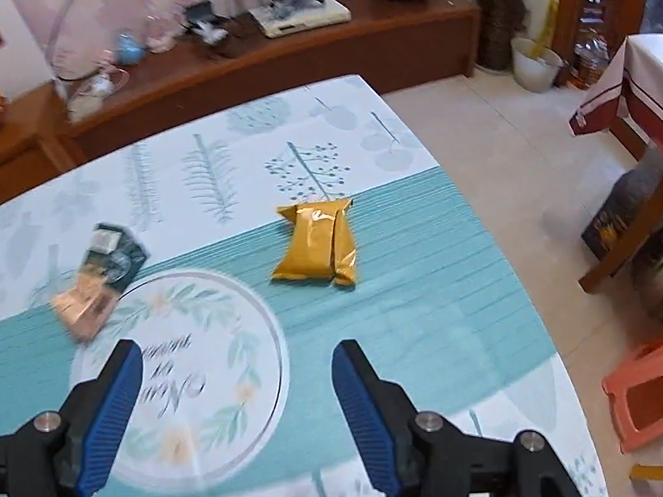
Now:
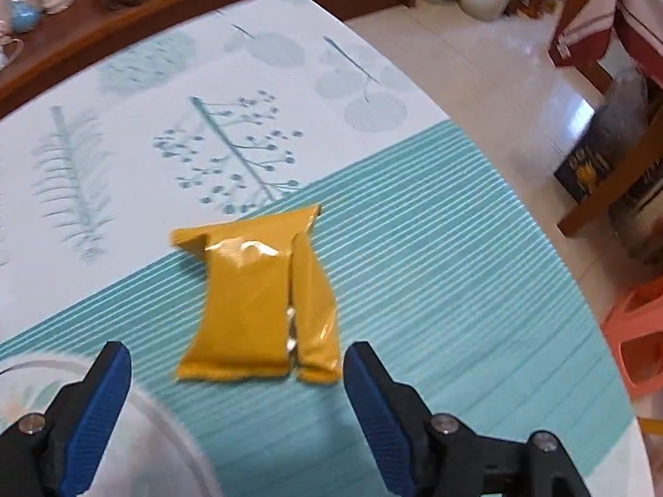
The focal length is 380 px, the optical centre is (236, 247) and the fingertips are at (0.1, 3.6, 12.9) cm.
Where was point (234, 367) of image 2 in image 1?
[301, 273]
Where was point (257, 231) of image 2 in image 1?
[320, 207]
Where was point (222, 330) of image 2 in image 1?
[298, 253]
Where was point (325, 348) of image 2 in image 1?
[348, 266]
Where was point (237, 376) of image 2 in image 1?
[302, 278]
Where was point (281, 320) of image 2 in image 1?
[327, 249]
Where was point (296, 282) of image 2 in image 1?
[336, 232]
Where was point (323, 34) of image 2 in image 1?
[370, 110]
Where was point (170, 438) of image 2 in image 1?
[260, 312]
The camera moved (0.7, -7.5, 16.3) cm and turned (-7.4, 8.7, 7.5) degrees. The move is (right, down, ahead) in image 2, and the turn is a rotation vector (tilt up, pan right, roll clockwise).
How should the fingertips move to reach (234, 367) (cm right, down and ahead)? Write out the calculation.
Same point in image 1: (301, 273)
Lens distortion: small
With the camera's turn undone = (301, 273) rotated by (7.4, -8.7, -7.5) degrees = (242, 219)
Shift in y = 219 - 367 = -148 px
Pixels from centre = 219 - 247 = -28 px
Depth = (focal length * move down - pixels from centre * move ahead) / shift = (380 * (-7.5) - (-28) * 16.3) / (-148) = (-2850 - (-456.4)) / (-148) = -2393.6 / (-148) = 16.2 cm
Right of the camera ~ -0.1 cm
Down from the camera ~ 5.3 cm
From the fingertips = (right, down, depth) - fingertips = (-0.1, 5.3, 16.2) - (0.1, 3.6, 12.9) = (-0.2, 1.7, 3.3) cm
Between the fingers? no
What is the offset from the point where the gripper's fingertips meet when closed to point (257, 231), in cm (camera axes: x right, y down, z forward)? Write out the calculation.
Same point in image 1: (320, 207)
Lens distortion: small
With the camera's turn undone = (320, 207) rotated by (7.4, -8.7, -7.5) degrees = (253, 151)
Shift in y = 151 - 231 = -80 px
Pixels from centre = 151 - 247 = -96 px
Depth = (focal length * move down - pixels from centre * move ahead) / shift = (380 * (-7.5) - (-96) * 16.3) / (-80) = (-2850 - (-1564.8)) / (-80) = -1285.2 / (-80) = 16.1 cm
Right of the camera = (x - centre x) * depth / focal length = (257 - 236) * 16.1 / 380 = 0.9 cm
Down from the camera = (y - centre y) * depth / focal length = (231 - 247) * 16.1 / 380 = -0.7 cm
From the fingertips = (right, down, depth) - fingertips = (0.9, -0.7, 16.1) - (0.1, 3.6, 12.9) = (0.8, -4.3, 3.2) cm
Between the fingers? no
